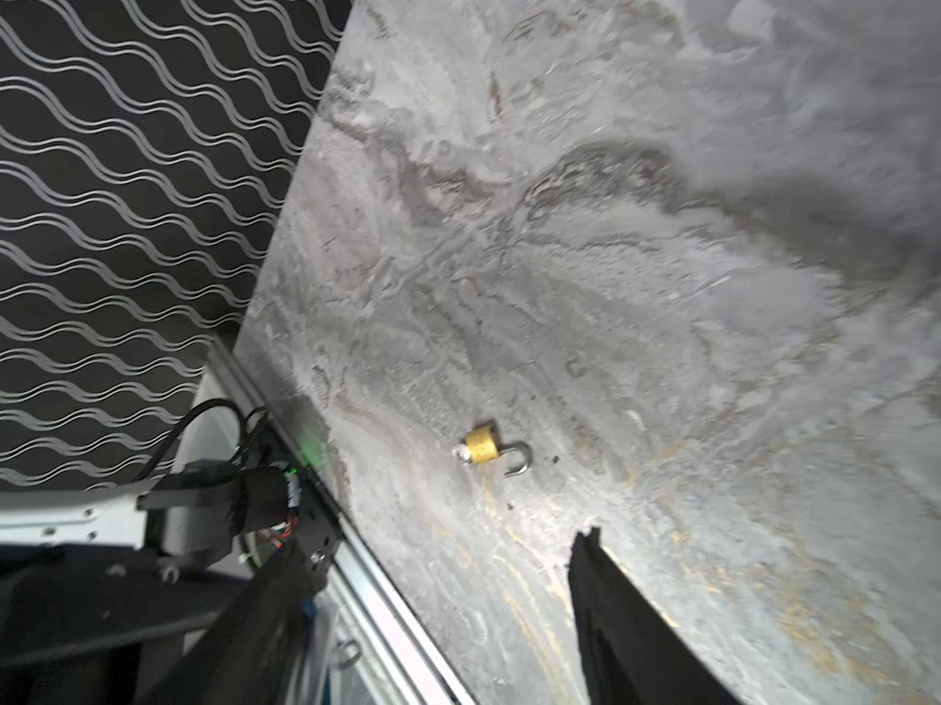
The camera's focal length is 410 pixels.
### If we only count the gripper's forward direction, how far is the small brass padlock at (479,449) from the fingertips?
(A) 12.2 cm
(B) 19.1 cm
(B)

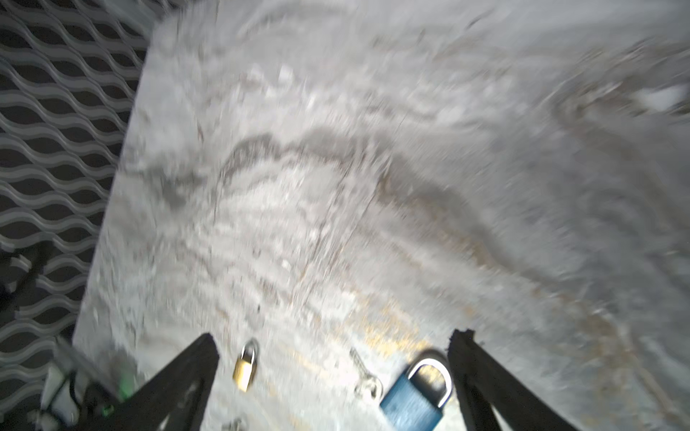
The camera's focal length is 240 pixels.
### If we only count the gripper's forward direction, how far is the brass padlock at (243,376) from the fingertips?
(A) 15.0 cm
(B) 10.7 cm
(B)

